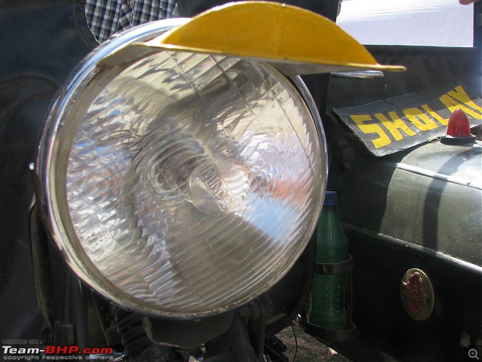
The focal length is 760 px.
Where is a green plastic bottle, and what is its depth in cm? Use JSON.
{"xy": [329, 284], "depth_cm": 114.2}
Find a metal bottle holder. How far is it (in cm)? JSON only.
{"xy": [348, 305], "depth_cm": 116.9}
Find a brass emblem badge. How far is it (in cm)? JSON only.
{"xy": [417, 294], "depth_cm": 103.7}
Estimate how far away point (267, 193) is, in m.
0.832
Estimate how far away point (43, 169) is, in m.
0.741
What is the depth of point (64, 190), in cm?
75.1
